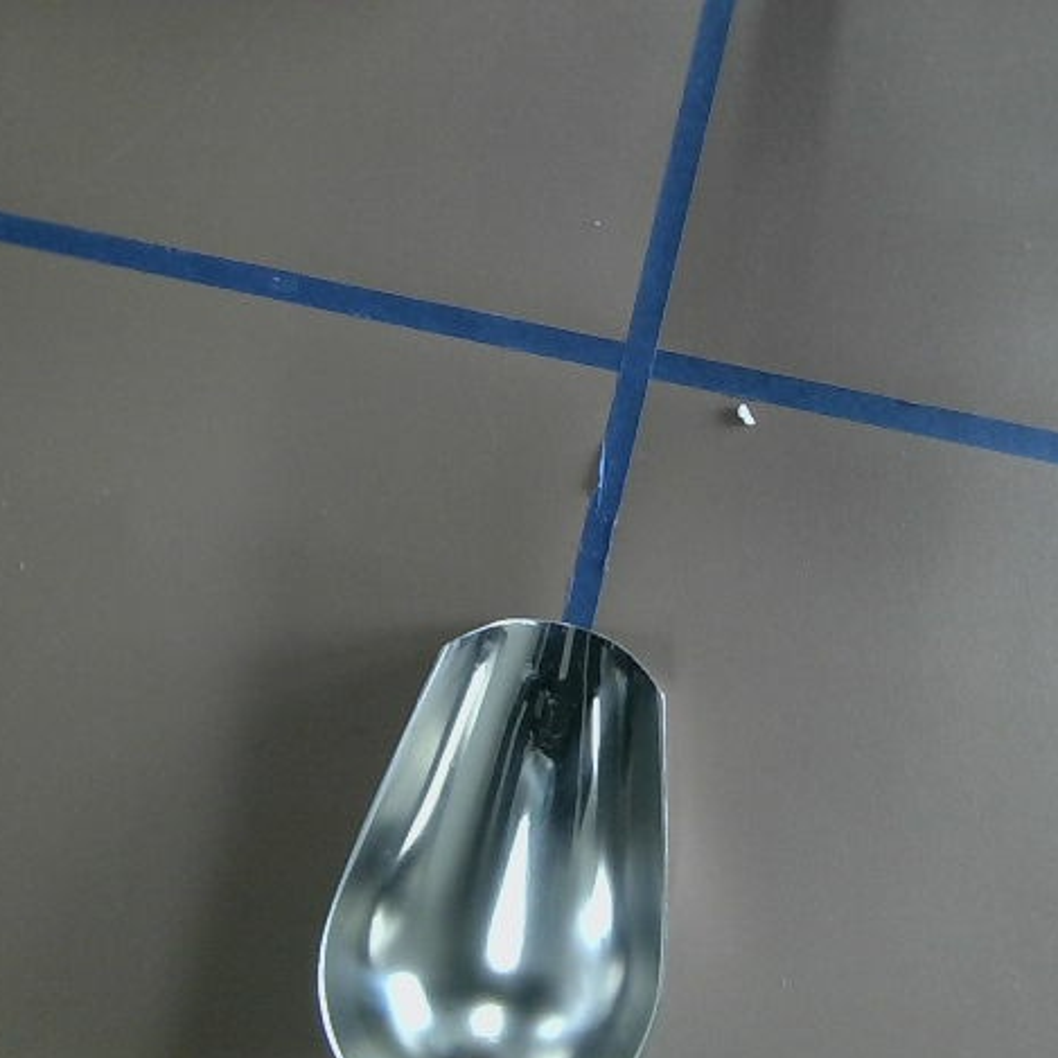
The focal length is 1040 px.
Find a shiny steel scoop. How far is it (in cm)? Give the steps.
Position in the image: (495, 923)
Edge pixels: (353, 851), (664, 851)
Apparent size = 664 - 353 = 311 px
True size ≈ 9.3 cm
Distance from the camera = focal length · true size / apparent size = 1040 · 9.3 / 311 = 31.1 cm
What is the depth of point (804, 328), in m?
0.340
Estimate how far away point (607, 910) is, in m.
0.313
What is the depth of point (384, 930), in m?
0.306
